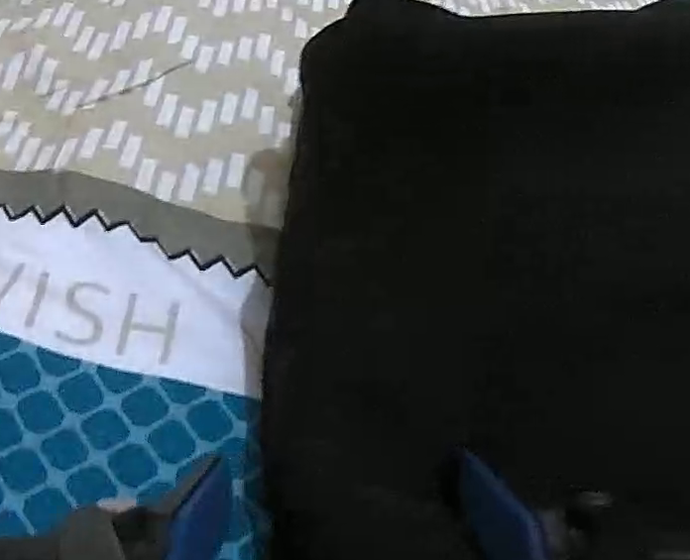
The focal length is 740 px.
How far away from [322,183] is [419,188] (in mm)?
24

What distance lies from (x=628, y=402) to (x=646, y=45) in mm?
111

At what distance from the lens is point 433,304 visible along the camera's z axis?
166 millimetres

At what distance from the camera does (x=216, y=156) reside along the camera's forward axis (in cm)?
22.9

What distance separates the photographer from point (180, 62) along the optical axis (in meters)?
0.255

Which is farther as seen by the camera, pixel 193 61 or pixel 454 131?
pixel 193 61

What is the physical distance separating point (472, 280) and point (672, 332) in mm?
51

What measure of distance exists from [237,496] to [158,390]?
0.035 meters

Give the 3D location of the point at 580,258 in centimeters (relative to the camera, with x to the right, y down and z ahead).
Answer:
(5.7, -0.6, 17.5)

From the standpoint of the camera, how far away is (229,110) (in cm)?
24.5

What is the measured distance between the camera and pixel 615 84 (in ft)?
0.649

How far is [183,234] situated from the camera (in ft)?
0.671

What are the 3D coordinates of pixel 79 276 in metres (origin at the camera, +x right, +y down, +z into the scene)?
(-0.069, -0.001, 0.185)

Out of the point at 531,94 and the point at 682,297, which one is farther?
the point at 531,94

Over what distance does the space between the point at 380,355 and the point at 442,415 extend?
0.018 m

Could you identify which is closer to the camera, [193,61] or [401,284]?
[401,284]

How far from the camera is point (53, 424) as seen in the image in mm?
156

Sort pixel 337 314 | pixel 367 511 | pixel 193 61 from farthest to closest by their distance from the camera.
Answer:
pixel 193 61 → pixel 337 314 → pixel 367 511

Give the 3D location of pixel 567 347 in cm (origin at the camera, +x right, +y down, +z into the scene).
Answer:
(5.1, 1.5, 16.5)

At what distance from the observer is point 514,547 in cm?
10.9

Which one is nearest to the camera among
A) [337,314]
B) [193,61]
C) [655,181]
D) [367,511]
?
[367,511]

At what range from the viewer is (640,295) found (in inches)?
6.69

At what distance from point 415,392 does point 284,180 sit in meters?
0.099
